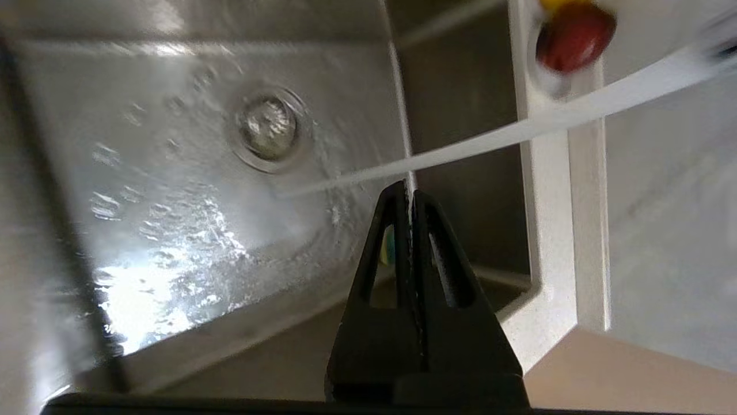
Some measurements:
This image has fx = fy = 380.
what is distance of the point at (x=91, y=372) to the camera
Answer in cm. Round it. 39
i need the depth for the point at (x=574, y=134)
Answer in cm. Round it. 55
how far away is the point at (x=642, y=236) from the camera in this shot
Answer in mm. 527
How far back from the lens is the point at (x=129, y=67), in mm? 400
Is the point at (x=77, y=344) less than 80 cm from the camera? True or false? True
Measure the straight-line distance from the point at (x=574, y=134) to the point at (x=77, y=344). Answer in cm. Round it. 68
